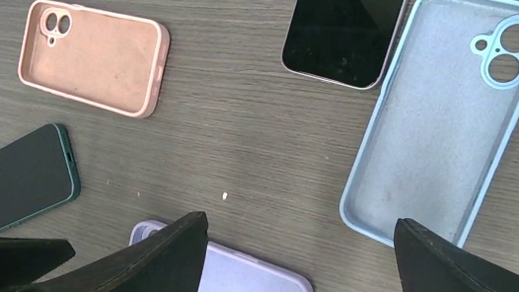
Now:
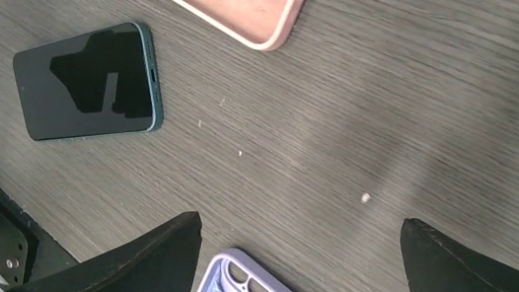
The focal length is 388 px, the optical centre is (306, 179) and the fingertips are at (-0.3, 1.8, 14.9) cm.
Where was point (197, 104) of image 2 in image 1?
[104, 169]
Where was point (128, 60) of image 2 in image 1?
[50, 152]
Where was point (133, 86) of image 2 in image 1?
[54, 170]
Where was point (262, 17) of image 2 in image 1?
[137, 97]
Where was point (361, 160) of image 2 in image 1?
[217, 170]
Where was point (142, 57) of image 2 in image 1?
[60, 147]
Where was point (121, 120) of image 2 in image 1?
[47, 199]
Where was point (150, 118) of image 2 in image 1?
[70, 190]
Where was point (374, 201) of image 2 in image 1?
[231, 196]
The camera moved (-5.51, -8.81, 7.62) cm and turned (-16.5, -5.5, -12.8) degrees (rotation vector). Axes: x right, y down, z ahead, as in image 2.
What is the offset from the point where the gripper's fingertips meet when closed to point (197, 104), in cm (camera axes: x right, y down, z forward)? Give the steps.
In image 1: (104, 169)
Lens distortion: small
With the camera's turn undone = (104, 169) rotated by (16.5, 5.5, 12.8) degrees = (158, 14)
Shift in y = 14 - 104 = -90 px
Pixels from centre = 14 - 179 = -165 px
Depth = (focal length * move down - pixels from centre * move ahead) / shift = (388 * (-8.81) - (-165) * 7.62) / (-90) = (-3418.28 - (-1257.3)) / (-90) = -2160.98 / (-90) = 24.0 cm
Right of the camera = (x - centre x) * depth / focal length = (197 - 306) * 24.0 / 388 = -6.7 cm
Down from the camera = (y - centre y) * depth / focal length = (104 - 179) * 24.0 / 388 = -4.6 cm
Offset = (right, down, depth) - fingertips = (-6.7, -4.6, 24.0) - (-0.3, 1.8, 14.9) = (-6.4, -6.4, 9.1) cm
Between the fingers? no
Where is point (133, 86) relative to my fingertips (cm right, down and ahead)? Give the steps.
In image 1: (54, 170)
Lens distortion: small
With the camera's turn undone = (54, 170) rotated by (16.5, 5.5, 12.8) degrees = (110, 5)
Shift in y = 5 - 86 = -81 px
Pixels from centre = 5 - 179 = -174 px
Depth = (focal length * move down - pixels from centre * move ahead) / shift = (388 * (-8.81) - (-174) * 7.62) / (-81) = (-3418.28 - (-1325.88)) / (-81) = -2092.4 / (-81) = 25.8 cm
Right of the camera = (x - centre x) * depth / focal length = (133 - 306) * 25.8 / 388 = -11.5 cm
Down from the camera = (y - centre y) * depth / focal length = (86 - 179) * 25.8 / 388 = -6.2 cm
Offset = (right, down, depth) - fingertips = (-11.5, -6.2, 25.8) - (-0.3, 1.8, 14.9) = (-11.2, -8.0, 10.9) cm
Between the fingers? no
